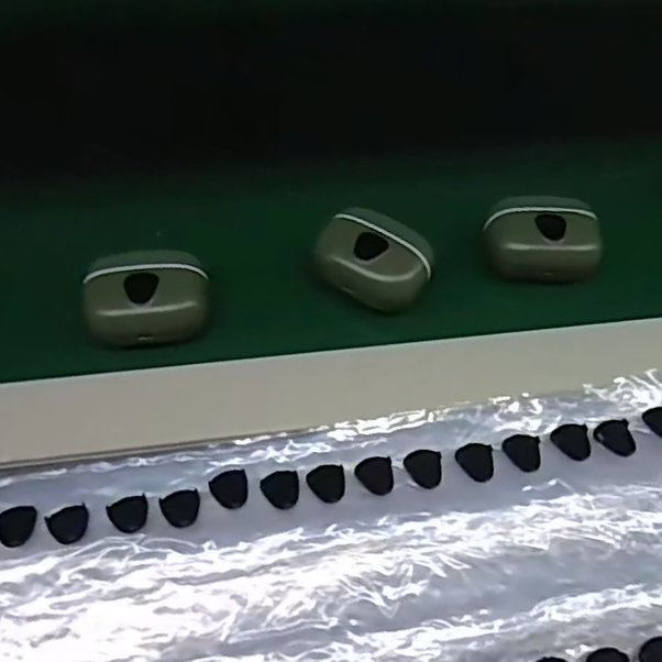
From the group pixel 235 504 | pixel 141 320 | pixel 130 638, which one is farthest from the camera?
pixel 141 320

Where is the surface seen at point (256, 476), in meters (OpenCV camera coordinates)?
(-0.031, 0.061, 0.294)

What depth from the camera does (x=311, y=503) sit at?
0.944 ft

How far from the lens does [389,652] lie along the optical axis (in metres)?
0.259

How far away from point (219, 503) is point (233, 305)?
124mm

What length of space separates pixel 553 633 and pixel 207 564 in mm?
135

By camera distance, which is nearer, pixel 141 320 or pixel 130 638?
pixel 130 638

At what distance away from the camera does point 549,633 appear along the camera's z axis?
0.265 metres

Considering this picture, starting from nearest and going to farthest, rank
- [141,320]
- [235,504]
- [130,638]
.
[130,638] < [235,504] < [141,320]

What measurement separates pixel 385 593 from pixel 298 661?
0.041 metres

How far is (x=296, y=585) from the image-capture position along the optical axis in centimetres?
27.0

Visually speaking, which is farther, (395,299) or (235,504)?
(395,299)

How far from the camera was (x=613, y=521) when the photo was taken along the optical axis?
11.24 inches

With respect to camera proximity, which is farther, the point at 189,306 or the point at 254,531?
the point at 189,306

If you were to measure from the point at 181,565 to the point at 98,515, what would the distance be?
41mm

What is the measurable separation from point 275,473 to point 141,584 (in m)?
0.068

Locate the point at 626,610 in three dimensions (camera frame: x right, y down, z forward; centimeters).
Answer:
(11.4, 10.8, 26.9)

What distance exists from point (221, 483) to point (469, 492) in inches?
4.09

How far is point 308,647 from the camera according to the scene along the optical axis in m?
0.260

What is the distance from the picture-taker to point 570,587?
273 mm

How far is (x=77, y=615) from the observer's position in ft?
0.861

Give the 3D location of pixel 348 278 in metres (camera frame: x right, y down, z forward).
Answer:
(0.008, -0.026, 0.347)

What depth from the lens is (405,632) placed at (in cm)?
26.3
